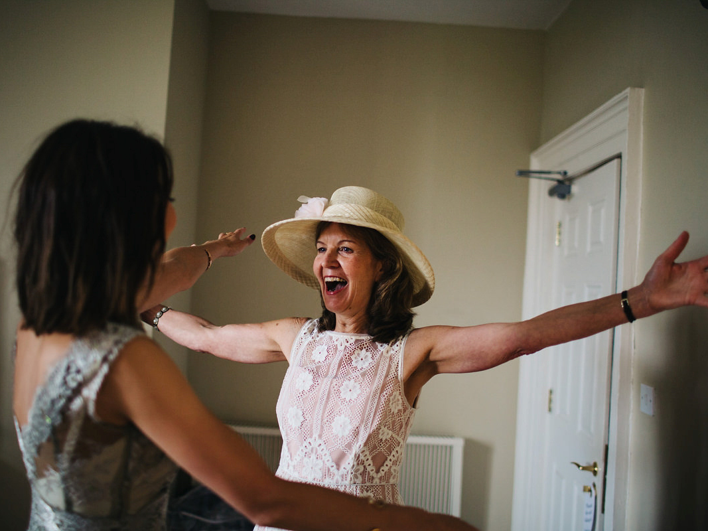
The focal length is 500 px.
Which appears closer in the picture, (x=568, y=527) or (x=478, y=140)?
(x=568, y=527)

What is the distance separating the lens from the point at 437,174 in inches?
115

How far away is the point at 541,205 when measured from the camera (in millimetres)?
2787

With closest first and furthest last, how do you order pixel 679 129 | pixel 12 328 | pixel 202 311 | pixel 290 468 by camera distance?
pixel 290 468, pixel 679 129, pixel 12 328, pixel 202 311

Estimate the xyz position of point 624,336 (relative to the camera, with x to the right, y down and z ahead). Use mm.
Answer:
(973, 257, 1832)

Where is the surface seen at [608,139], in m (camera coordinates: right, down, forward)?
(1.04, -0.52, 2.08)

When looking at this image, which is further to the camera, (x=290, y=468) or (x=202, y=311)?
(x=202, y=311)

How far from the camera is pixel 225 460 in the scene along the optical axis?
0.67 meters

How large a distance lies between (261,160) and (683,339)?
2228 mm

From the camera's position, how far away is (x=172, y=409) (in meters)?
0.65

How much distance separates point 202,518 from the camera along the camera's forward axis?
2291 mm

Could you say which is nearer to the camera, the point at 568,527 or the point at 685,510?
the point at 685,510

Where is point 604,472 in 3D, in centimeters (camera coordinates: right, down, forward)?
(97, 80, 195)

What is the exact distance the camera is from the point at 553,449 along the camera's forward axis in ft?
8.29

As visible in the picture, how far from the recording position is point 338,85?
293cm

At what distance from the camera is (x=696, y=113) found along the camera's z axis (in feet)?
4.98

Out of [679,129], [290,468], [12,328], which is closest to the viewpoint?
[290,468]

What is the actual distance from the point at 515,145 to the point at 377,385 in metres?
2.09

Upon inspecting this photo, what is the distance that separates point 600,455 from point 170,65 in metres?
2.50

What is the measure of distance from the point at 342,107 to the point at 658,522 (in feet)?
7.90

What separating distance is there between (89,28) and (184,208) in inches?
36.8

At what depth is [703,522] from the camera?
4.50ft

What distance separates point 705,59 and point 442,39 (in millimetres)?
1704
